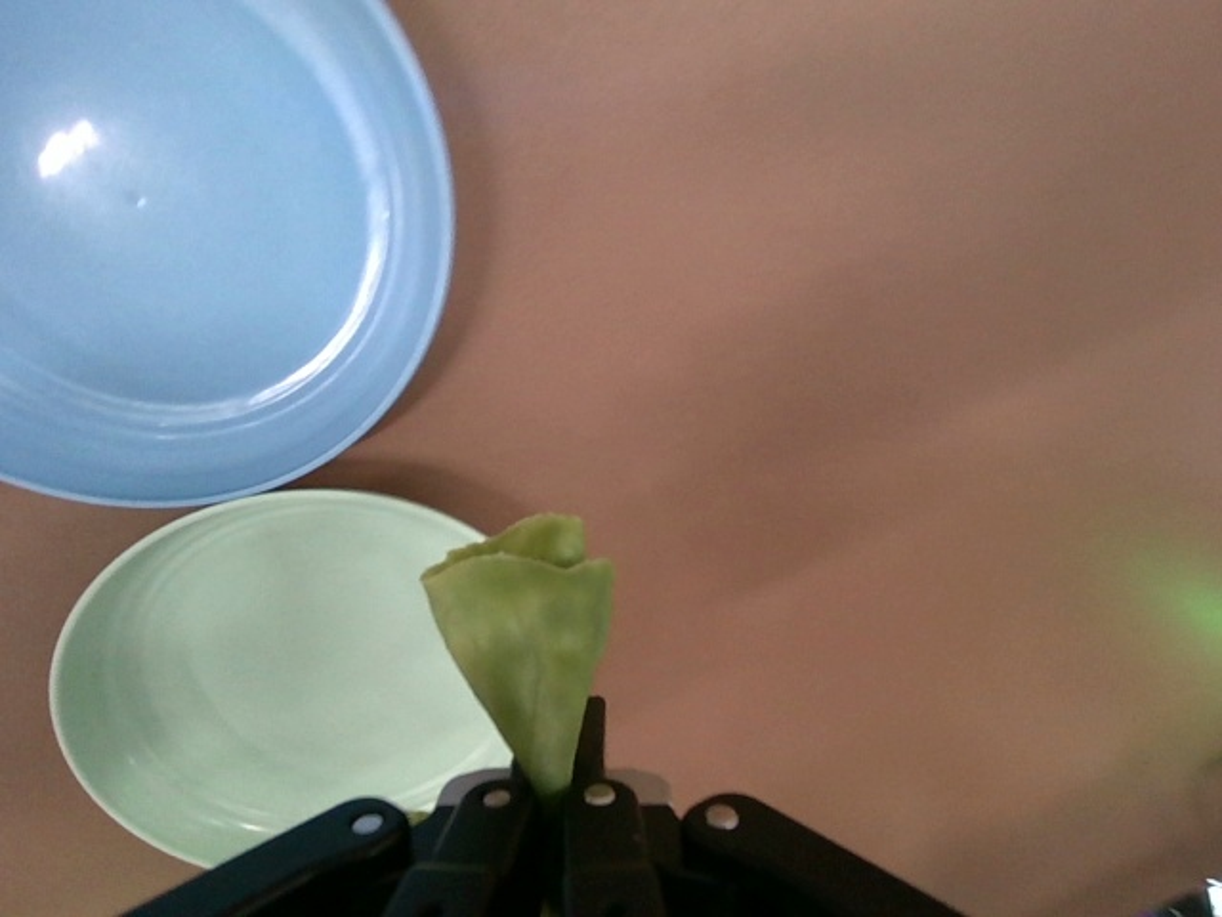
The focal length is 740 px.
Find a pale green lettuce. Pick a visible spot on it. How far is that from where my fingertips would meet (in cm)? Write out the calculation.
Where the fingertips would meet: pixel (566, 730), depth ≈ 16.4 cm
Pale green lettuce: pixel (524, 623), depth ≈ 12.8 cm
Forward = object depth − fingertip depth = 12.8 − 16.4 = -3.6 cm
Right of the fingertips ≈ -0.5 cm
Down from the fingertips ≈ -3.2 cm
Total distance = √(forward² + right² + down²) = √((-3.6)² + (-0.5)² + (-3.2)²) = 4.8 cm
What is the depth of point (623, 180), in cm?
26.5
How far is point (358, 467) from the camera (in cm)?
28.7
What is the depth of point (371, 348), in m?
0.252
